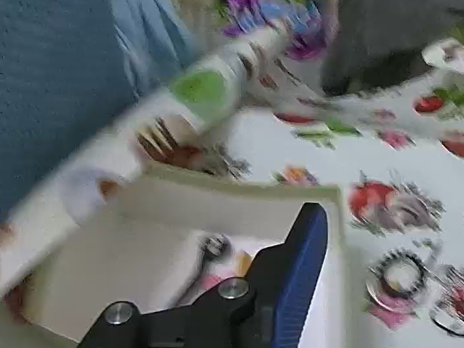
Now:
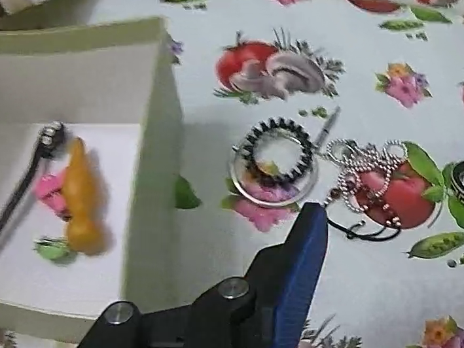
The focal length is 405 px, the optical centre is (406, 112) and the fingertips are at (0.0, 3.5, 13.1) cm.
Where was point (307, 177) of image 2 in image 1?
[421, 292]
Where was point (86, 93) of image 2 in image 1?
[246, 216]
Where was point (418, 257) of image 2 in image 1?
out of view
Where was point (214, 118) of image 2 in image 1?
[352, 243]
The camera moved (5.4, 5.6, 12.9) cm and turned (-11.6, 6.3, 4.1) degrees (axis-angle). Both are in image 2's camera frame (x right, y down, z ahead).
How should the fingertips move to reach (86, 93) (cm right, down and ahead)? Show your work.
Same point in image 1: (246, 216)
Lens distortion: too large to triangulate
Estimated depth: about 22.5 cm
Right of the camera: about -23.2 cm
Down from the camera: about -1.4 cm
Offset = (right, down, depth) - fingertips = (-23.2, -1.4, 22.5) - (0.0, 3.5, 13.1) = (-23.2, -4.9, 9.4) cm
If I closed now, would that point be between the fingertips? no
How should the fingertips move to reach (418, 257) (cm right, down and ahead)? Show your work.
Same point in image 1: out of view, so can't triangulate
Estimated depth: about 28.5 cm
Right of the camera: about 0.9 cm
Down from the camera: about 10.7 cm
Offset = (right, down, depth) - fingertips = (0.9, 10.7, 28.5) - (0.0, 3.5, 13.1) = (0.9, 7.2, 15.4) cm
If I closed now, would that point be between the fingertips? no
